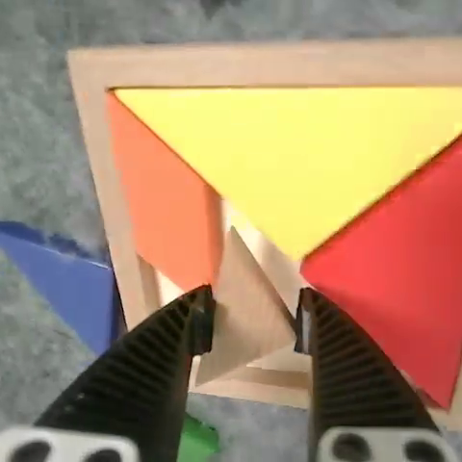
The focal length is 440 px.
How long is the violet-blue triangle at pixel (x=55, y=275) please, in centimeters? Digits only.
5.3
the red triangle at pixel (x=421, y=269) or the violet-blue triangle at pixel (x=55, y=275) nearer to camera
red triangle
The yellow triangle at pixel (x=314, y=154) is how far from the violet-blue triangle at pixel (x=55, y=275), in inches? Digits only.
4.2
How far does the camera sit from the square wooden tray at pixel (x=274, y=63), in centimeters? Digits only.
11.0
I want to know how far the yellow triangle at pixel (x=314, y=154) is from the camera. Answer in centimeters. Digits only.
11.8
